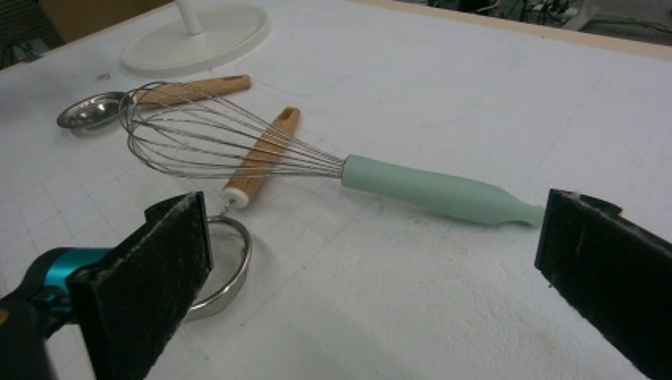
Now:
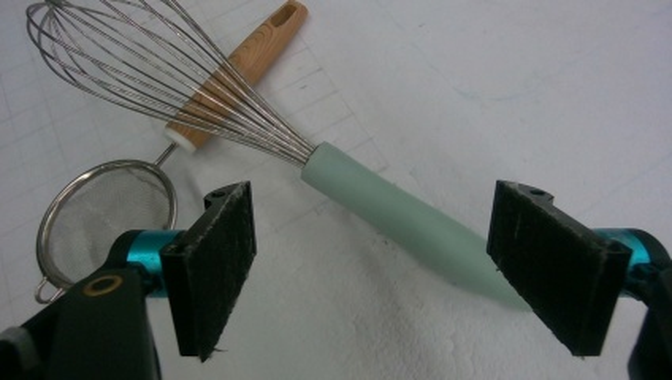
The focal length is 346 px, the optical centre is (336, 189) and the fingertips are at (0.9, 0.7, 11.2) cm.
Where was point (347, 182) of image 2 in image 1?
[378, 174]
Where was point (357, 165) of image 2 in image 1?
[380, 162]
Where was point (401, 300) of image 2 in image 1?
[449, 253]
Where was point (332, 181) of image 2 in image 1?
[366, 176]
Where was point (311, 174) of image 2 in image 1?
[349, 179]
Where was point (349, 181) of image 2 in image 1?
[378, 172]
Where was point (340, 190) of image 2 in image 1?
[376, 183]
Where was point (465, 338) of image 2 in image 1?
[510, 261]
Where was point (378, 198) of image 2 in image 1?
[403, 177]
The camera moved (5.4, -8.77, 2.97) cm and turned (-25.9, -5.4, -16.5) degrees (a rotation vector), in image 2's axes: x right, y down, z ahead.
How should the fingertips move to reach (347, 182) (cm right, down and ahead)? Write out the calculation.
In image 1: (378, 174)
Lens distortion: small
With the camera's turn undone = (378, 174) rotated by (25.9, 5.4, 16.5) degrees = (447, 23)
Parallax in y = 23 - 182 = -159 px
Pixels from centre = 23 - 189 = -166 px
Depth = (focal length · move down - pixels from centre · move ahead) / parallax = (346 · (-8.77) - (-166) · 2.97) / (-159) = (-3034.42 - (-493.02)) / (-159) = -2541.4 / (-159) = 16.0 cm
Right of the camera = (x - centre x) · depth / focal length = (347 - 336) · 16.0 / 346 = 0.5 cm
Down from the camera = (y - centre y) · depth / focal length = (182 - 189) · 16.0 / 346 = -0.3 cm
Offset = (right, down, depth) - fingertips = (0.5, -0.3, 16.0) - (0.9, 0.7, 11.2) = (-0.4, -1.0, 4.8) cm
Is that point where the fingertips would close? no
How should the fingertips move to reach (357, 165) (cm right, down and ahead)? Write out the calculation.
In image 1: (380, 162)
Lens distortion: small
With the camera's turn undone = (380, 162) rotated by (25.9, 5.4, 16.5) degrees = (455, 9)
Parallax in y = 9 - 165 = -156 px
Pixels from centre = 9 - 189 = -180 px
Depth = (focal length · move down - pixels from centre · move ahead) / parallax = (346 · (-8.77) - (-180) · 2.97) / (-156) = (-3034.42 - (-534.6)) / (-156) = -2499.82 / (-156) = 16.0 cm
Right of the camera = (x - centre x) · depth / focal length = (357 - 336) · 16.0 / 346 = 1.0 cm
Down from the camera = (y - centre y) · depth / focal length = (165 - 189) · 16.0 / 346 = -1.1 cm
Offset = (right, down, depth) - fingertips = (1.0, -1.1, 16.0) - (0.9, 0.7, 11.2) = (0.1, -1.8, 4.8) cm
Is that point where the fingertips would close? no
